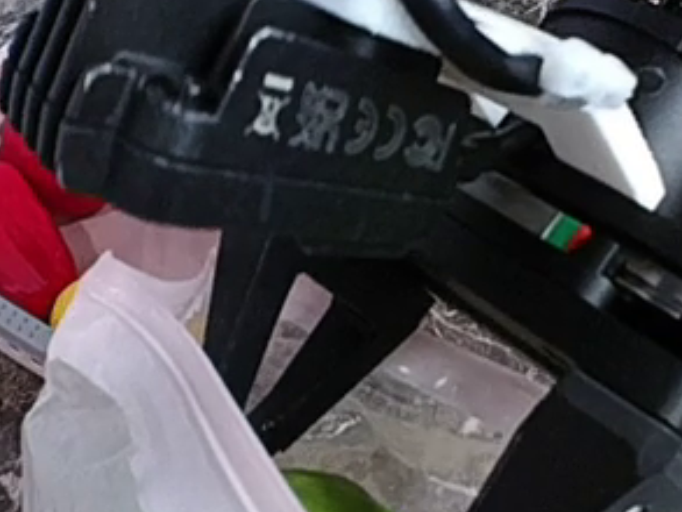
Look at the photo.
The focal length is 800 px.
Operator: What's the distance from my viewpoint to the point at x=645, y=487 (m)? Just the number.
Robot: 0.11
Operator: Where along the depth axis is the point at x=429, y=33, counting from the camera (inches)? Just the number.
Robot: 3
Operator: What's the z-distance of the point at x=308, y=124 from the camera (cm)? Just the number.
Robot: 8
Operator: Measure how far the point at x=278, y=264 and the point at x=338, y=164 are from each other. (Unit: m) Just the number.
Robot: 0.08
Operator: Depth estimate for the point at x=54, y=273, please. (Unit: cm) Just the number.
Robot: 38
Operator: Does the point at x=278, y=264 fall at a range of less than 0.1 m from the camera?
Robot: no
